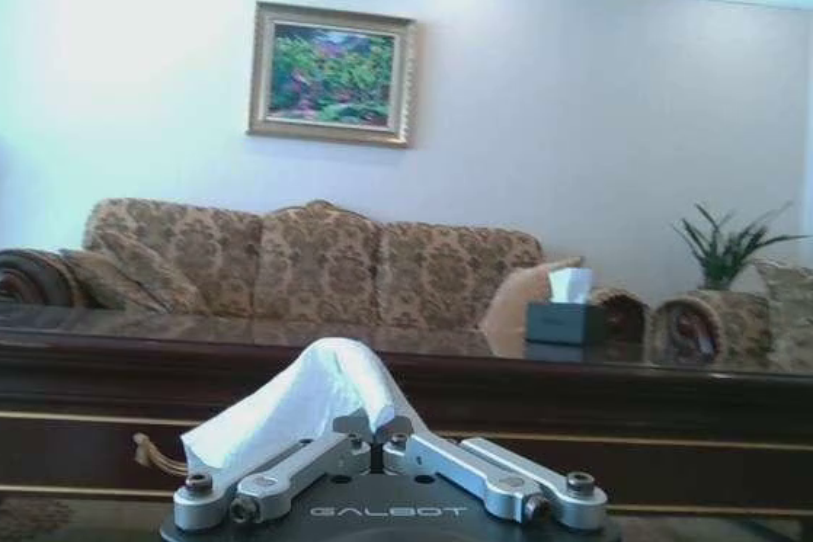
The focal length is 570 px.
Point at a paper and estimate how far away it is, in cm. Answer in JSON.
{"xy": [572, 284], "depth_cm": 114.0}
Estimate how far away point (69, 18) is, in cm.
267.9
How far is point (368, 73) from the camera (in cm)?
279.4
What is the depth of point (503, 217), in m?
2.85
